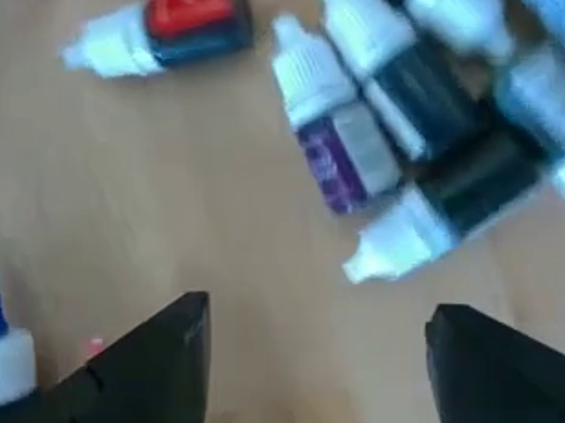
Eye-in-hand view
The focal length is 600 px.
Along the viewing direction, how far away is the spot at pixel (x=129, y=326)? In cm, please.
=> Around 16.7 centimeters
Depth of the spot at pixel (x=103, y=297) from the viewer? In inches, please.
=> Around 6.6 inches
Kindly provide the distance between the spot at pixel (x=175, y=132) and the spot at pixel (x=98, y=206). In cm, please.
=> Around 3.1 centimeters
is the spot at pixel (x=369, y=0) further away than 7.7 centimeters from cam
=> Yes
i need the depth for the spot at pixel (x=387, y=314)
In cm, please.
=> Around 15.4 centimeters
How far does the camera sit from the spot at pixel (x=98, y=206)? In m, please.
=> Around 0.165 meters
